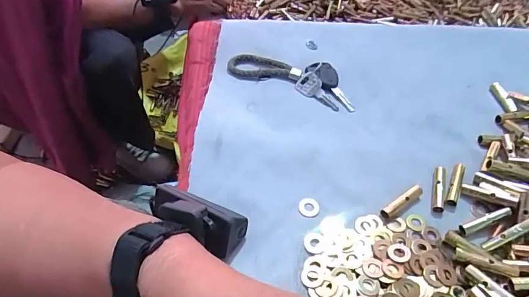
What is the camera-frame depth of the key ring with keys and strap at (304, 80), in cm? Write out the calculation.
Edge pixels: (227, 67), (355, 110)
True size across the view ≈ 14.5 cm
Size in the image = sqrt((355 - 227)^2 + (110 - 67)^2) = 135 px
Focal length ≈ 370 px
Distance = focal length * true size / size in the image = 370 * 14.5 / 135 = 39.7 cm
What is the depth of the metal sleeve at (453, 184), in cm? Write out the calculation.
Edge pixels: (460, 163), (450, 206)
True size across the view ≈ 3.9 cm
Size in the image = sqrt((460 - 450)^2 + (206 - 163)^2) = 44 px
Distance = focal length * true size / size in the image = 370 * 3.9 / 44 = 32.8 cm
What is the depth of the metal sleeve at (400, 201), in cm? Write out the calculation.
Edge pixels: (383, 217), (421, 188)
True size across the view ≈ 4.1 cm
Size in the image = sqrt((421 - 383)^2 + (217 - 188)^2) = 48 px
Distance = focal length * true size / size in the image = 370 * 4.1 / 48 = 31.6 cm
